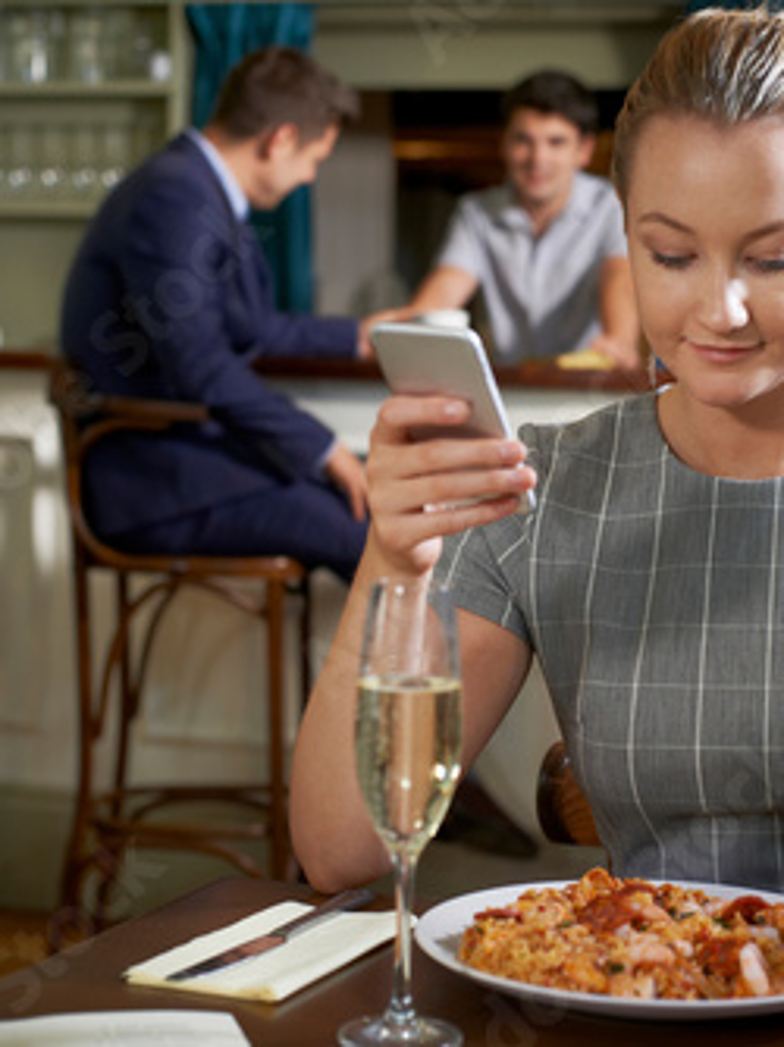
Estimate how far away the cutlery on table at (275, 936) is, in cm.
101.7
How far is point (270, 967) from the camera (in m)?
0.978
